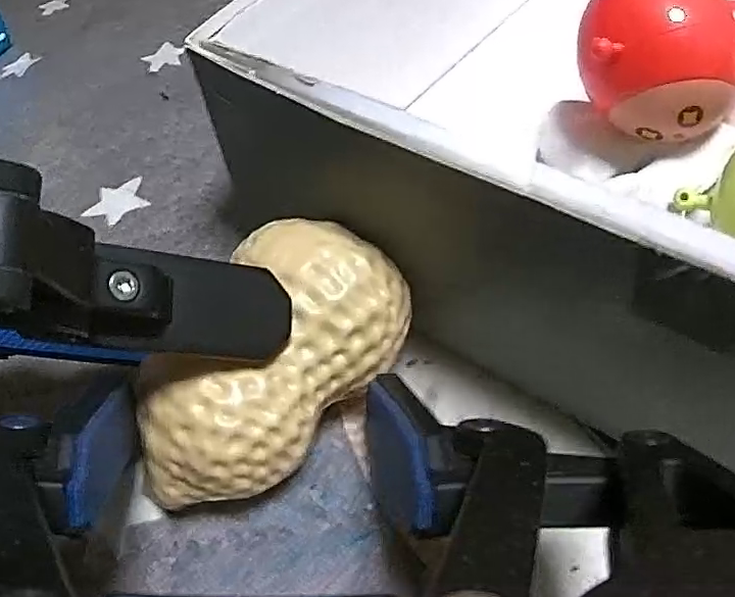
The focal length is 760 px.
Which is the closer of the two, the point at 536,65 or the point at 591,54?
the point at 591,54

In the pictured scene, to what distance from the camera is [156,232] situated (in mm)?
244

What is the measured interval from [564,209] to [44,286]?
0.274 ft

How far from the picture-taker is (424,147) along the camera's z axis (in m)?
0.138

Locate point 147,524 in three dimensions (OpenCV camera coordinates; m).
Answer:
(-0.052, 0.056, 0.174)

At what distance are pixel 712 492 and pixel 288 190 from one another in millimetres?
132

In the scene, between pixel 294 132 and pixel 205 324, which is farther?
pixel 294 132

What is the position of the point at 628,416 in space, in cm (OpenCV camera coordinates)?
(5.6, 2.6, 15.6)

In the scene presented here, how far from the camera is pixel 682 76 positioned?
0.572 feet

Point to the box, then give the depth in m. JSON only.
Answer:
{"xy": [350, 100], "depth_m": 0.152}

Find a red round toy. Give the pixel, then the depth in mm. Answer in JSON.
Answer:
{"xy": [658, 50], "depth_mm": 174}

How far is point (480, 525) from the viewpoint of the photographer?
0.076m

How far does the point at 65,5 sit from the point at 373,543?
14.14 inches

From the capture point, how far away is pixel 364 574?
0.525 feet

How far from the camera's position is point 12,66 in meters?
0.346

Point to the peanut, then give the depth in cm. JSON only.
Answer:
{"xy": [279, 376], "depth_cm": 14.7}

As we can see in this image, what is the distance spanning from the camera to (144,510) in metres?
0.176

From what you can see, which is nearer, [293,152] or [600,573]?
[600,573]

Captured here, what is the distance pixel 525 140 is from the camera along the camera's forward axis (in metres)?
0.237

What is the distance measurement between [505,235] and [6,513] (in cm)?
9.9
